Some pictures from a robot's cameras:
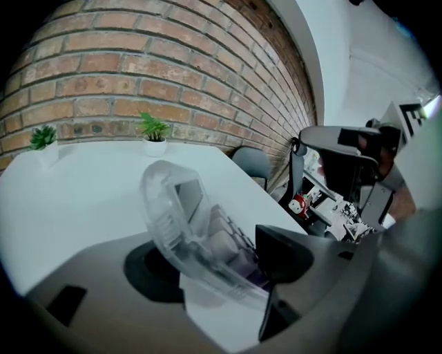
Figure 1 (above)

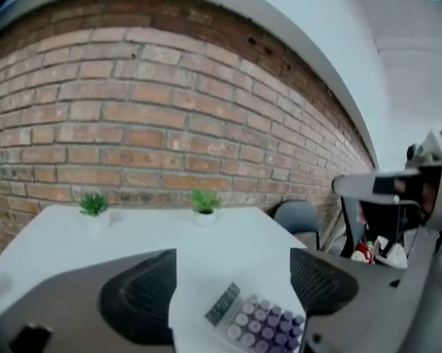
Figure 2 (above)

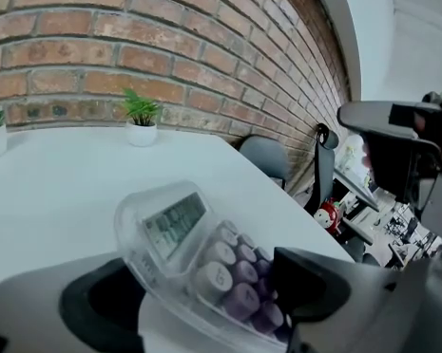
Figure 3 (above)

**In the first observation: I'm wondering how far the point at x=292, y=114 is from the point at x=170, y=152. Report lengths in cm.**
roughly 87.6 centimeters

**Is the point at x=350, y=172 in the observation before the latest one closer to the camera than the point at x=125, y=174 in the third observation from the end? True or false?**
false

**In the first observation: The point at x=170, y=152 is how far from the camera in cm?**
roughly 27.5 centimeters

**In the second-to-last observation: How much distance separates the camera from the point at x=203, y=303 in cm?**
roughly 14.7 centimeters

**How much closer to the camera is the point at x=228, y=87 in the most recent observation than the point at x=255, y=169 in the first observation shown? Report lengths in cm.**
25.3 centimeters

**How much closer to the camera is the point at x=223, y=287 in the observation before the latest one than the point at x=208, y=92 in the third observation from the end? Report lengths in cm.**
10.5 centimeters

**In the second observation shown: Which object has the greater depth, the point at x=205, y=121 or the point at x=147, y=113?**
the point at x=205, y=121

